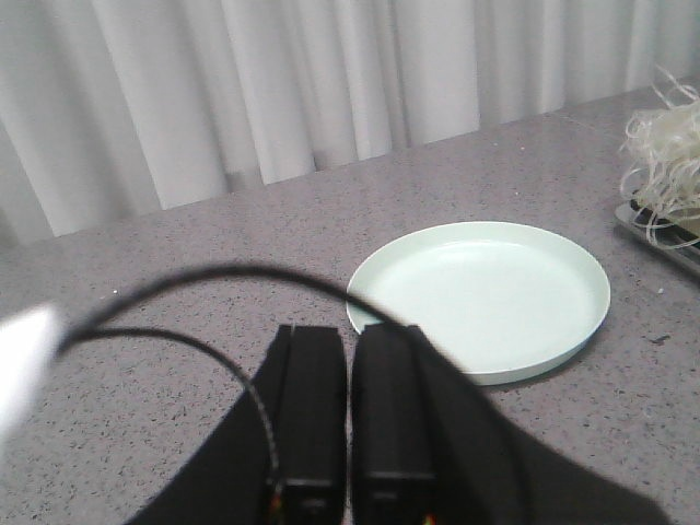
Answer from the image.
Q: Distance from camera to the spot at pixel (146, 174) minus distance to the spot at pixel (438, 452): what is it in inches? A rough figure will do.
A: 24 in
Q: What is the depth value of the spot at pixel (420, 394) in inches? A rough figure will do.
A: 4 in
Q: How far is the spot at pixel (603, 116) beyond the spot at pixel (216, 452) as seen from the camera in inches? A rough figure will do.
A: 26 in
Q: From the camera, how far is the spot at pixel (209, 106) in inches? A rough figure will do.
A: 27 in
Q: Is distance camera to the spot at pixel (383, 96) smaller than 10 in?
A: no
